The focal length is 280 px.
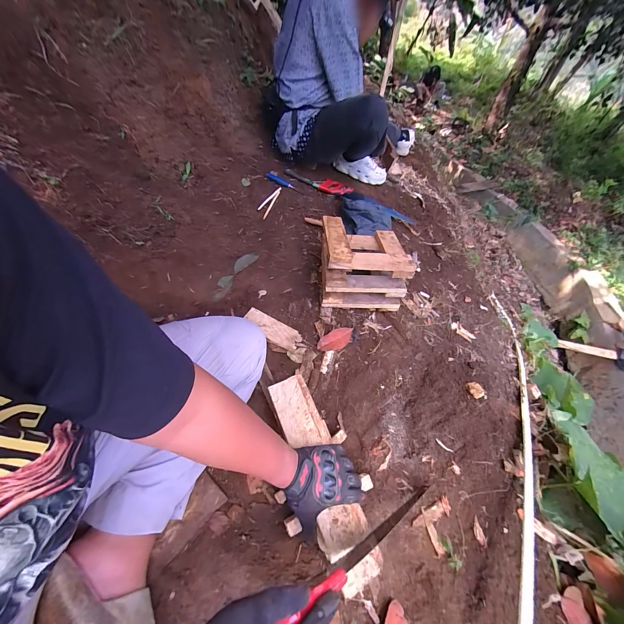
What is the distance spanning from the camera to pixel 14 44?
63.3cm

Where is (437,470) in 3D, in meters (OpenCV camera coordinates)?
(0.291, 0.366, 0.644)

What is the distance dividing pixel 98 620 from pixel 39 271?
48.7 cm

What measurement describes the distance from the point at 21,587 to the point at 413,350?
81.3 cm

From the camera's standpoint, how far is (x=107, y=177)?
78.1 centimetres

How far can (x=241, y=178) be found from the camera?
3.898 feet

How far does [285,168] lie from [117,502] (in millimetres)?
1278

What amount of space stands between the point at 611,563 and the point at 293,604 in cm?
74.0

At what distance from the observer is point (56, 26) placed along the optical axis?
0.687 metres

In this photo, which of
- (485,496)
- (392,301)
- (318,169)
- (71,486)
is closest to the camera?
(71,486)

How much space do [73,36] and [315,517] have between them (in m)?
1.257

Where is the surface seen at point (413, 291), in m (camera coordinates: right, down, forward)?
(0.352, -0.070, 0.968)

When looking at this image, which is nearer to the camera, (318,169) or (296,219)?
(296,219)

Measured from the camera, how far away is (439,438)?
688 millimetres

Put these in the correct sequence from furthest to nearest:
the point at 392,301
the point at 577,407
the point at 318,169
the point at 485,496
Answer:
the point at 318,169 → the point at 577,407 → the point at 392,301 → the point at 485,496

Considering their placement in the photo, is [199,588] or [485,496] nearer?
[199,588]

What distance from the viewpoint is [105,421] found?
0.824 ft

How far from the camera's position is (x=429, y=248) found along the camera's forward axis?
3.873 ft

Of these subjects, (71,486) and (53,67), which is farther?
(53,67)

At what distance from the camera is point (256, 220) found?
1.051 meters

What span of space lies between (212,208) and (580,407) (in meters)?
1.528

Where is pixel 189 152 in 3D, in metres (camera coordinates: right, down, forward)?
(-0.446, -0.580, 1.012)

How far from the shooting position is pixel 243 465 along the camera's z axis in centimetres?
38.3
